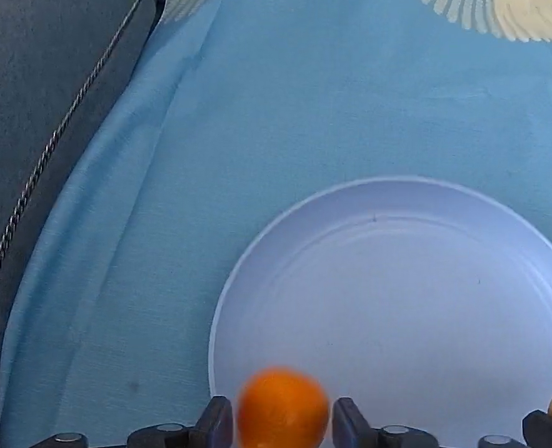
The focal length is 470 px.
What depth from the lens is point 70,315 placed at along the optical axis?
0.236 meters

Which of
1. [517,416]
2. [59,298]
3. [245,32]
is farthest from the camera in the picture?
[245,32]

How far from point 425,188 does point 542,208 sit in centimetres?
9.3

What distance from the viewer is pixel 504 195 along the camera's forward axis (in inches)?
10.77

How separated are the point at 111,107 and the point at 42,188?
3.63 inches

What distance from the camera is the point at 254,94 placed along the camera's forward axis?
1.061 feet

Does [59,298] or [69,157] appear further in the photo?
[69,157]

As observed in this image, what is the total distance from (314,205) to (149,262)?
0.097m

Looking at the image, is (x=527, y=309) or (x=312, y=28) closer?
(x=527, y=309)

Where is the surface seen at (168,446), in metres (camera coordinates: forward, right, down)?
(0.093, -0.024, 0.048)

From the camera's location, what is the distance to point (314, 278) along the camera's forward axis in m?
0.232

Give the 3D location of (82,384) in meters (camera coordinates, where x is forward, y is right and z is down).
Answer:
(0.215, -0.101, 0.080)

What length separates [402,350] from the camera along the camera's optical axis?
0.213 metres

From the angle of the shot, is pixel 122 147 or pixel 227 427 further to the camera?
pixel 122 147

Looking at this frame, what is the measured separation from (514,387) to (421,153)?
15.9 centimetres

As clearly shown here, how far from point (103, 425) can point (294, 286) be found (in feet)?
0.390

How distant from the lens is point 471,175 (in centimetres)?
28.3

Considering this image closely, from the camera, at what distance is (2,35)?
0.220 metres

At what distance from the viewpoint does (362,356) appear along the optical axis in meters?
0.212

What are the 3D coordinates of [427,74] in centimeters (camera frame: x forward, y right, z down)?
(33.3, 11.5, -11.9)

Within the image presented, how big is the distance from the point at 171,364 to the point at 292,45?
0.257m

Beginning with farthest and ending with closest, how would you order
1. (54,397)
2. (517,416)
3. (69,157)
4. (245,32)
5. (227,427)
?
(245,32) > (69,157) > (54,397) > (517,416) > (227,427)

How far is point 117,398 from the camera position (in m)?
0.210
